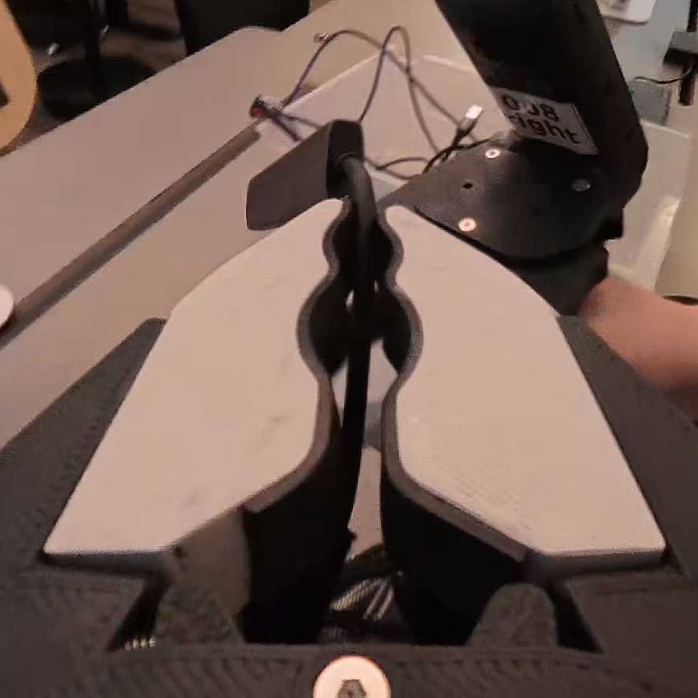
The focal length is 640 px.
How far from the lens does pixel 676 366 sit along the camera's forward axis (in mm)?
270

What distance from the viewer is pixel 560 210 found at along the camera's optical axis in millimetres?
210

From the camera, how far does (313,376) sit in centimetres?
8.6

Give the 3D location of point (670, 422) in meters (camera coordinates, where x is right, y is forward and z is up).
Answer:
(0.040, 0.079, -0.008)

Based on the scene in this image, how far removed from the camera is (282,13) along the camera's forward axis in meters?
1.14

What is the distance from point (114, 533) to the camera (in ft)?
0.23

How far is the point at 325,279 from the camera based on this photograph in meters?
0.10

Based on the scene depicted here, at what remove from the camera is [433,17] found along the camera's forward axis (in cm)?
98.0

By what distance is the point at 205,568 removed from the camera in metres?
0.07

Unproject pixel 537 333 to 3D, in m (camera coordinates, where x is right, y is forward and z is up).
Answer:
(0.027, 0.091, 0.003)

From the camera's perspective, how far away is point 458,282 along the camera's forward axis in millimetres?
101
